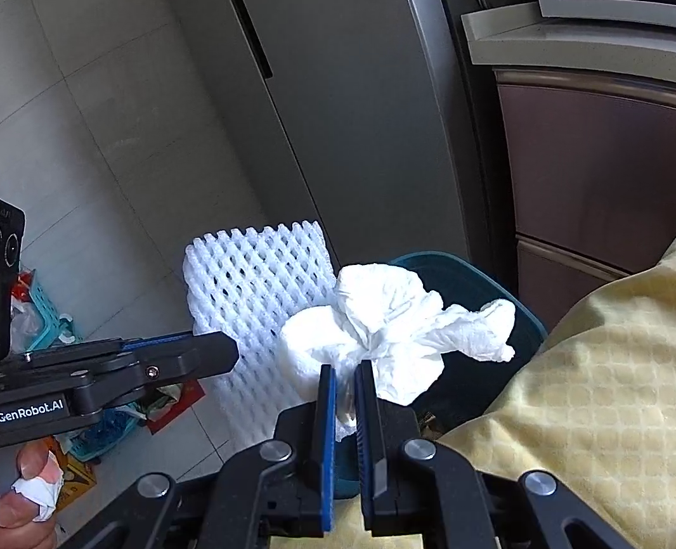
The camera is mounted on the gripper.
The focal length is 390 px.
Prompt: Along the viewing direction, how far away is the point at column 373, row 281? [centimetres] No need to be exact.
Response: 16 cm

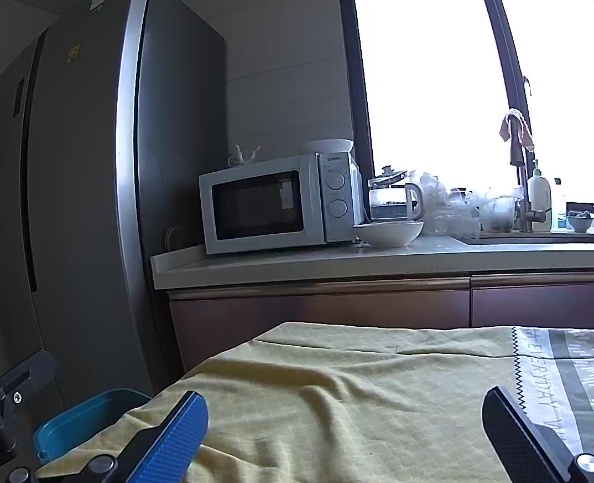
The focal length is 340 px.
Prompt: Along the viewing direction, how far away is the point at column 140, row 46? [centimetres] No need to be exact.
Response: 78 cm

